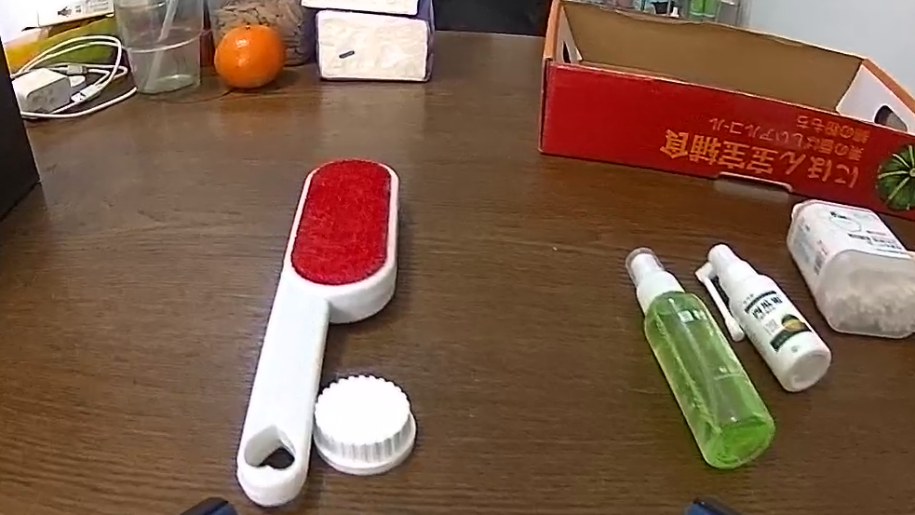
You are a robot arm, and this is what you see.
Is it true or false that the green spray bottle @ (722, 407) lies on the side of the white cap @ (365, 424) opposite the left?
True.
Which side of the frame, left or right, would you cut away to lose the white cap @ (365, 424) while keeping the green spray bottle @ (722, 407)?
Left.
To look directly at the red cardboard box @ (706, 100), should a person sharing the camera's viewpoint turn right or left?
Right.
If something struck the red cardboard box @ (706, 100) on its left as seen in the photo, would the red cardboard box @ (706, 100) move toward the edge or the middle of the frame?
The edge.
